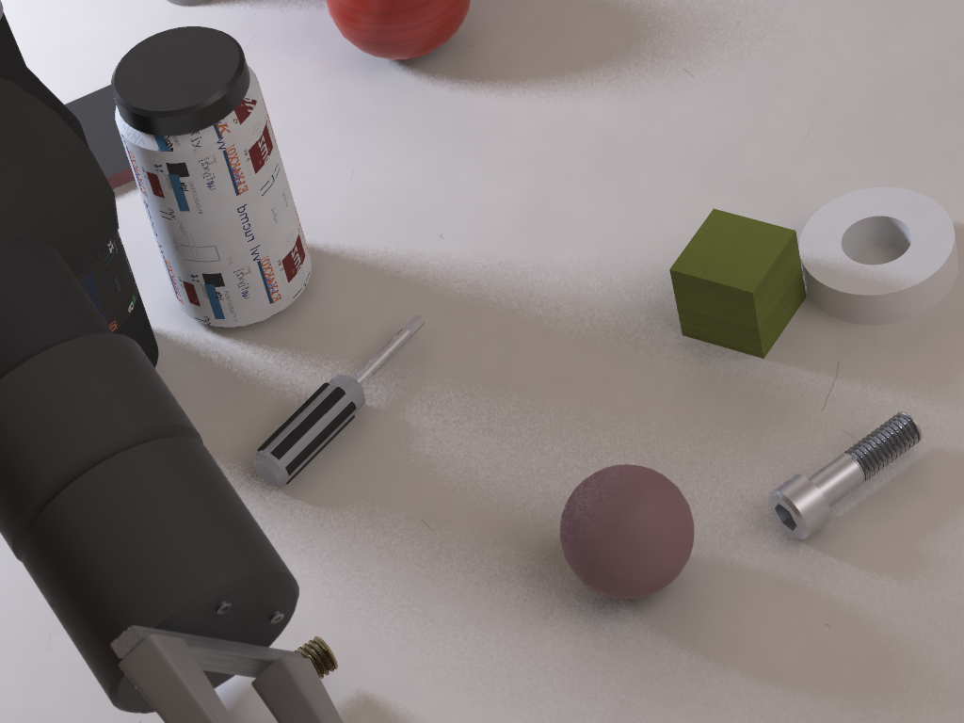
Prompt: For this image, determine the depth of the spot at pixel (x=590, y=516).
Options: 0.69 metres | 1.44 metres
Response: 1.44 metres

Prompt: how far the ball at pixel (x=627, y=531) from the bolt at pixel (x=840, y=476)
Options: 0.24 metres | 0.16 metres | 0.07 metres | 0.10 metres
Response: 0.10 metres

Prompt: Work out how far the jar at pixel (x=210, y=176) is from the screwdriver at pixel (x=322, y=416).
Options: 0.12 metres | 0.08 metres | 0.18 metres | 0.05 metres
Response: 0.12 metres

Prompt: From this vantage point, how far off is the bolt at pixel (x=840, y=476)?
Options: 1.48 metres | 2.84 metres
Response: 1.48 metres

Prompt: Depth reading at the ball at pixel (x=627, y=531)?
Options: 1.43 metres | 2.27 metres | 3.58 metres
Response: 1.43 metres

